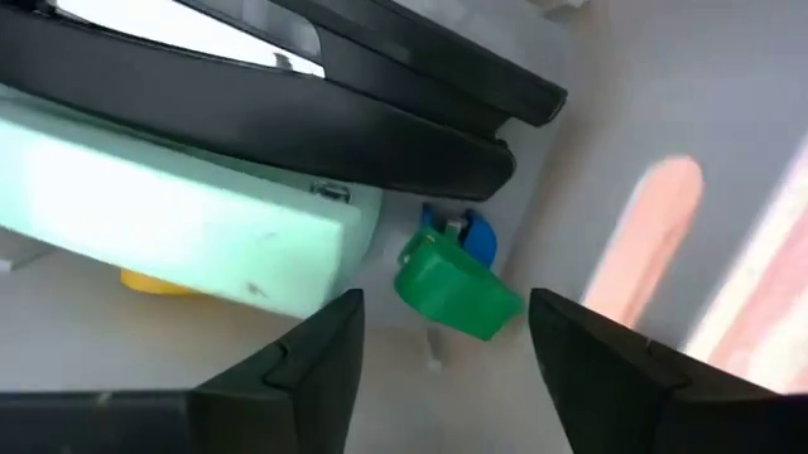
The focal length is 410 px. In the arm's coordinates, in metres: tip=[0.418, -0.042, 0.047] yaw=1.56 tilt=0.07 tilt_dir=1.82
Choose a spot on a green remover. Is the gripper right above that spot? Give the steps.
Green remover: at (456, 289)
Going straight down, the gripper lands at: (434, 269)
Offset right in the picture ≈ 0.007 m
Offset up in the picture ≈ -0.007 m
Picture right, in the arm's axes = (cos(yaw), sin(yaw)) = (cos(1.56), sin(1.56)) = (0.011, 1.000)
Picture up, in the arm's axes = (-sin(yaw), cos(yaw)) = (-1.000, 0.011)
Move = offset right × picture right + offset up × picture up = 0.007 × (0.011, 1.000) + (-0.007) × (-1.000, 0.011) = (0.007, 0.007) m
Goal = tip + move = (0.418, -0.042) + (0.007, 0.007) = (0.425, -0.035) m
Distance to move = √(0.007² + 0.007²) = 0.010 m
Lined up (within 0.02 m)? 0.010 < 0.02, so yes
